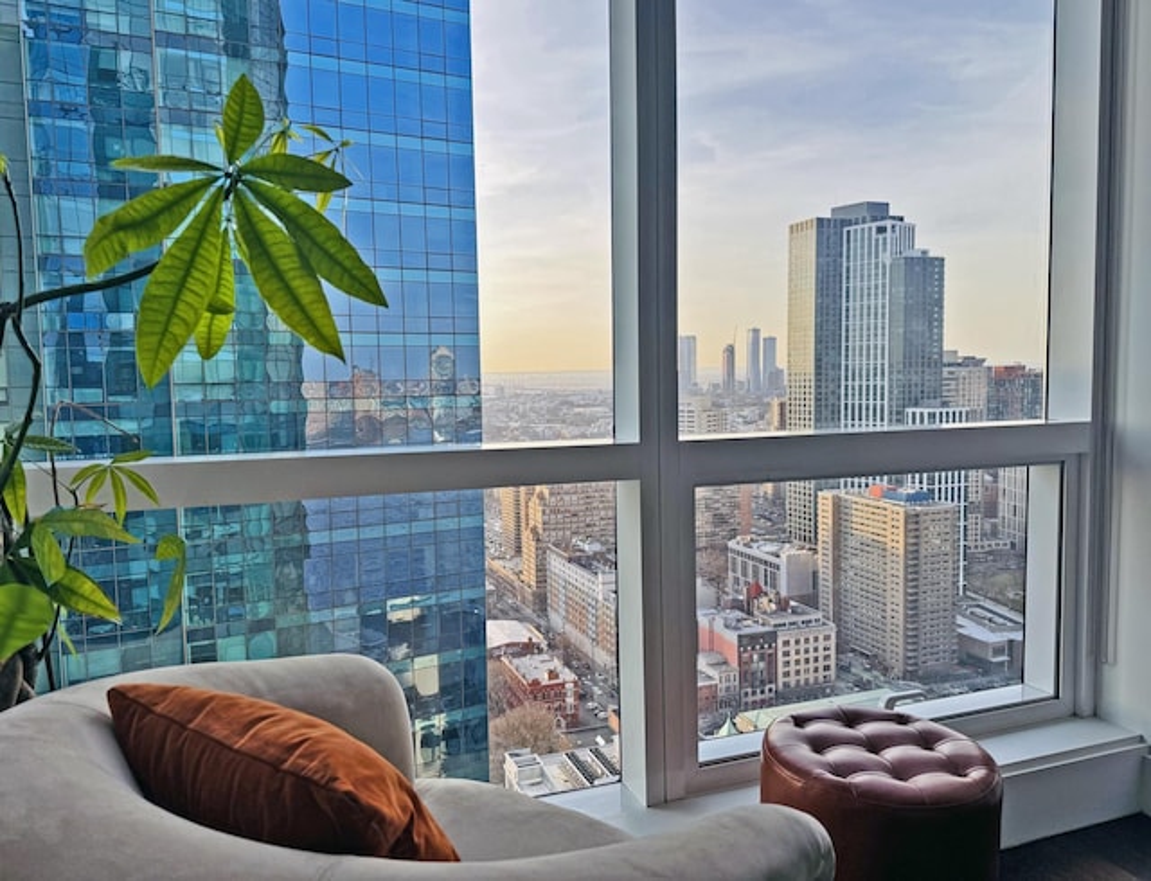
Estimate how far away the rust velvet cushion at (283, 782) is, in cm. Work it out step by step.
Edge pixels: (116, 740), (438, 822)
Actual size ≈ 36.5 cm
Size in pixels = √((438 − 116)² + (822 − 740)²) = 332 px
Focal length ≈ 850 px
Distance = focal length × actual size ÷ size in pixels = 850 × 36.5 ÷ 332 = 93.4 cm
